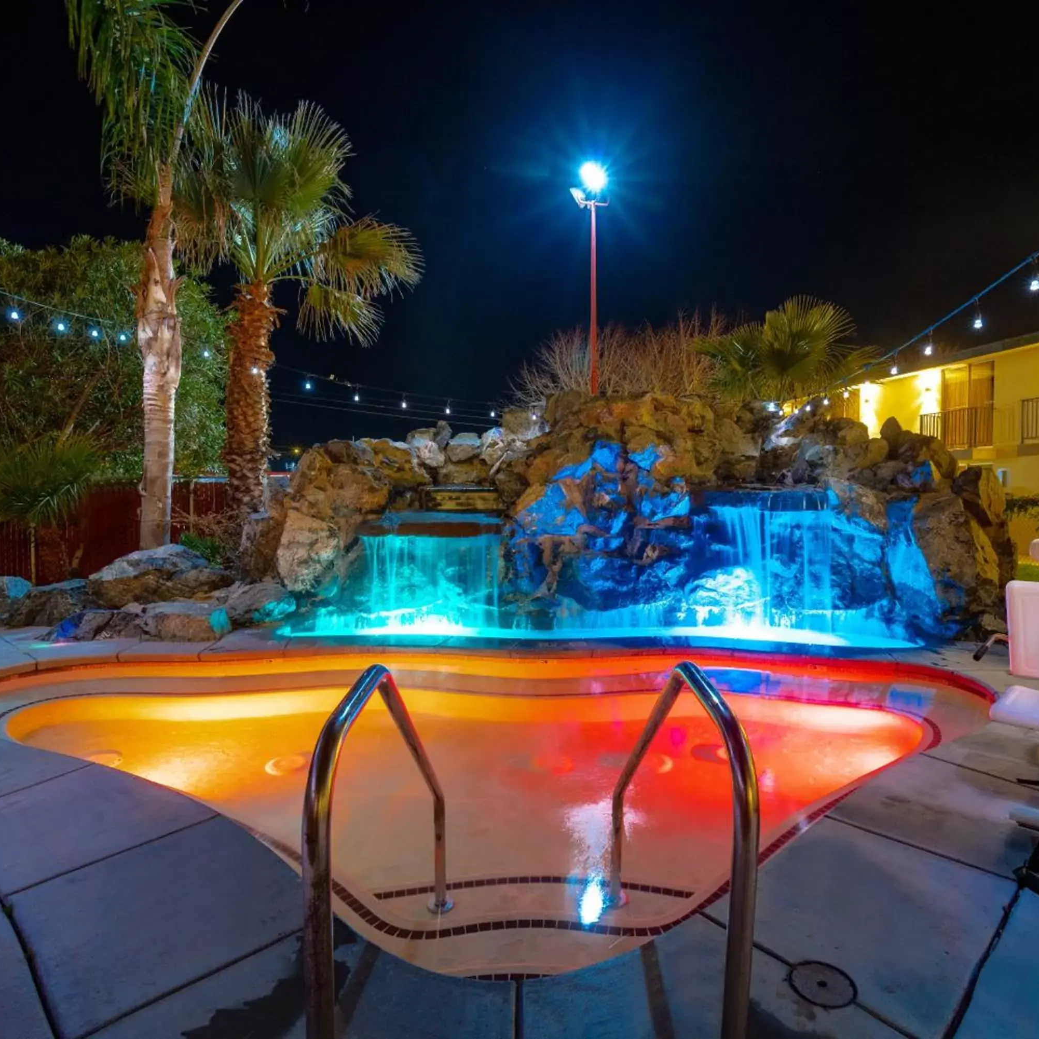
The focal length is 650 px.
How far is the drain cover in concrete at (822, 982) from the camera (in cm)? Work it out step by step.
Endpoints: (787, 973), (857, 996)
Actual span ≈ 23.5 cm
Span in pixels = √((857 − 787)² + (996 − 973)²) = 74 px
Depth = focal length × actual span / span in pixels = 650 × 23.5 / 74 = 206.4 cm
